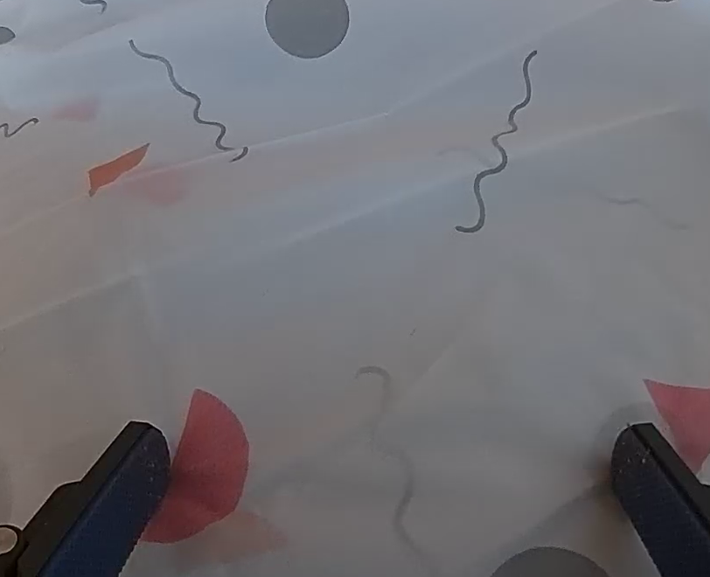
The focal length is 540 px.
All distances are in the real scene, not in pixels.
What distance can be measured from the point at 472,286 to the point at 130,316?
0.092 m

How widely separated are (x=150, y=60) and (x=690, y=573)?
9.26 inches

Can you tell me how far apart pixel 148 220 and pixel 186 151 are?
3.5 cm

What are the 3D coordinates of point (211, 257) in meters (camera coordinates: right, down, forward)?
(-0.041, -0.009, 0.148)

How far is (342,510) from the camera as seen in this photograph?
0.105 m

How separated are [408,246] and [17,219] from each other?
138mm

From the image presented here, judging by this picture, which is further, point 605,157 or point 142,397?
point 605,157

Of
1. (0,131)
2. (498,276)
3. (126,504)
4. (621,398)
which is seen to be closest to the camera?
(126,504)

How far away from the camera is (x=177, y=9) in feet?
0.611

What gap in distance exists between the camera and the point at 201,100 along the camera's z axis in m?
0.196

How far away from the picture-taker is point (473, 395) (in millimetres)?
119

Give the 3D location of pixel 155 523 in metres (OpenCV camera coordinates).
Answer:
(-0.044, 0.051, 0.103)

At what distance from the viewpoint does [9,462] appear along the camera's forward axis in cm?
11.1

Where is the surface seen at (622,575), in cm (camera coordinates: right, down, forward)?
(5.5, 6.1, 9.0)

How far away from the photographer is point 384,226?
150 mm

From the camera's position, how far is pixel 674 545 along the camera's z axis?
7.5cm

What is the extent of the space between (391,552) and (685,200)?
0.142m

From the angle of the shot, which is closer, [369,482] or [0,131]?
[369,482]

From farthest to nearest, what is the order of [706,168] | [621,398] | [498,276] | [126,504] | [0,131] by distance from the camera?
[0,131] → [706,168] → [498,276] → [621,398] → [126,504]

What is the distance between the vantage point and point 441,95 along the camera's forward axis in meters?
0.183

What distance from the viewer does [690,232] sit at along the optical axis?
0.476 feet

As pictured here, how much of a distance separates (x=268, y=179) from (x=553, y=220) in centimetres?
8.8

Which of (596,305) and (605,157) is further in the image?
(605,157)
